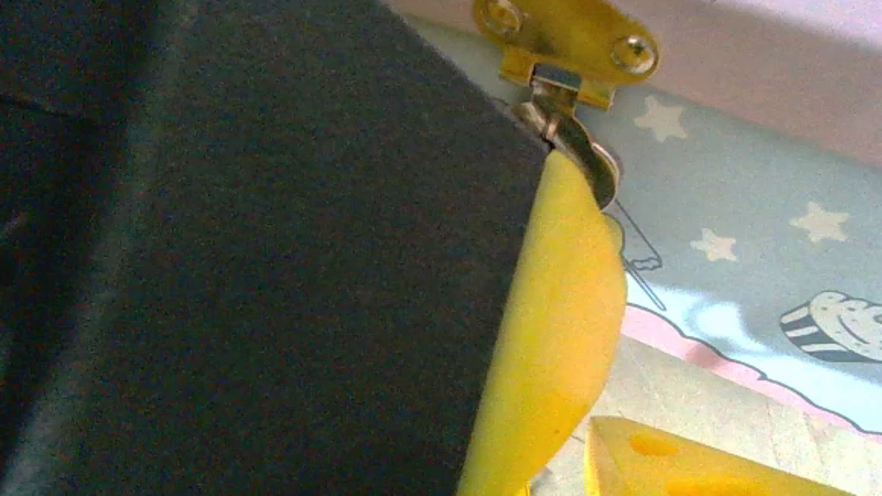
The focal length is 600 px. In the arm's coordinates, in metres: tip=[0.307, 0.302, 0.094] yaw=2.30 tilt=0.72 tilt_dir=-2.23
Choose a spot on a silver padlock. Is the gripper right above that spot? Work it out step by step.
Silver padlock: at (589, 155)
Going straight down, the gripper lands at: (489, 449)
Error right in the picture ≈ 0.018 m
Error up in the picture ≈ 0.041 m
Picture right, in the arm's axes = (cos(yaw), sin(yaw)) = (cos(2.30), sin(2.30)) = (-0.666, 0.746)
Picture up, in the arm's axes = (-sin(yaw), cos(yaw)) = (-0.746, -0.666)
Move = error right × picture right + error up × picture up = 0.018 × (-0.666, 0.746) + 0.041 × (-0.746, -0.666) = (-0.043, -0.014) m
New position = tip + move = (0.307, 0.302) + (-0.043, -0.014) = (0.264, 0.288) m
Length of the move = √((-0.043)² + (-0.014)²) = 0.045 m
Lined up (within 0.02 m)? 0.045 ≥ 0.02, so no
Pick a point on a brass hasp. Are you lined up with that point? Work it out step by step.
Brass hasp: at (571, 28)
Going straight down, the gripper lands at: (489, 449)
Error right in the picture ≈ 0.016 m
Error up in the picture ≈ 0.051 m
Picture right, in the arm's axes = (cos(yaw), sin(yaw)) = (cos(2.30), sin(2.30)) = (-0.666, 0.746)
Picture up, in the arm's axes = (-sin(yaw), cos(yaw)) = (-0.746, -0.666)
Move = error right × picture right + error up × picture up = 0.016 × (-0.666, 0.746) + 0.051 × (-0.746, -0.666) = (-0.049, -0.022) m
New position = tip + move = (0.307, 0.302) + (-0.049, -0.022) = (0.258, 0.280) m
Length of the move = √((-0.049)² + (-0.022)²) = 0.054 m
Lined up (within 0.02 m)? 0.054 ≥ 0.02, so no
